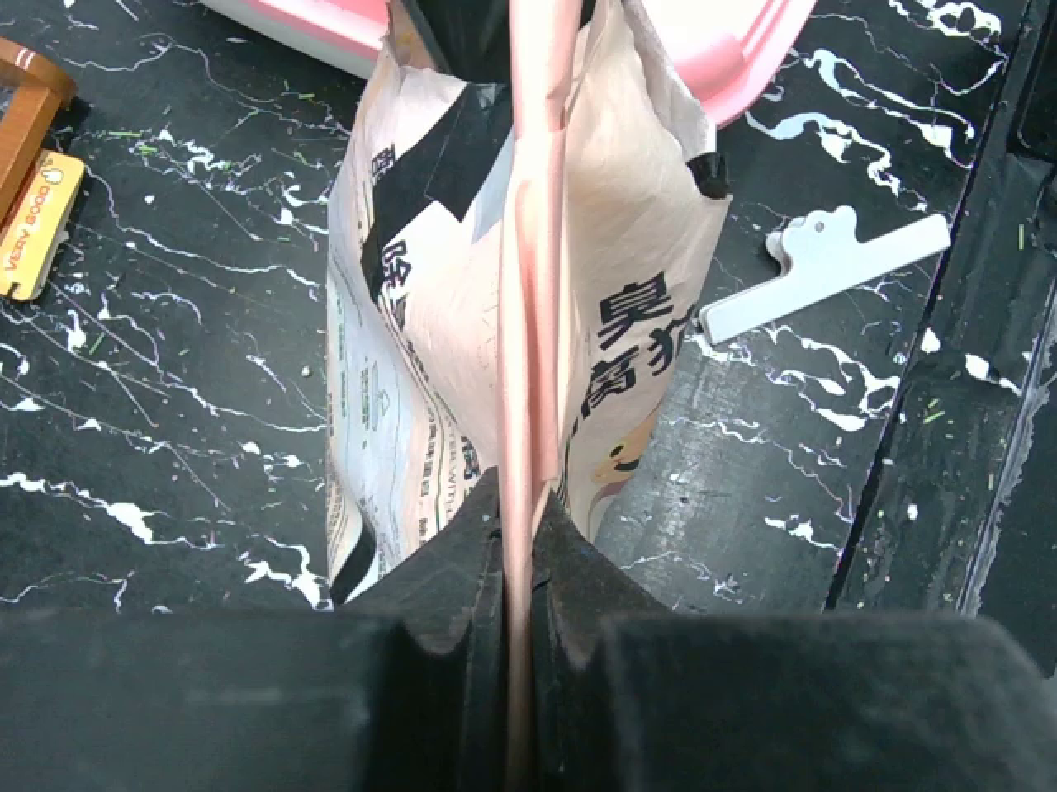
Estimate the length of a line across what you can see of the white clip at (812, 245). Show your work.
Physical size ≈ 4.4 cm
Endpoints: (801, 218), (832, 295)
Apparent size = √((832 - 801)² + (295 - 218)²) = 83 px
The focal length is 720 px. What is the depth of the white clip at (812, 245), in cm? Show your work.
Distance = focal length × physical size / apparent size = 720 × 4.4 / 83 = 38.2 cm
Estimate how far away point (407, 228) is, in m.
0.190
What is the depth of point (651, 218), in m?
0.152
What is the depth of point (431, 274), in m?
0.174
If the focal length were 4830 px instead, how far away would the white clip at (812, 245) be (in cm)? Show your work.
Distance = focal length × physical size / apparent size = 4830 × 4.4 / 83 = 256.0 cm
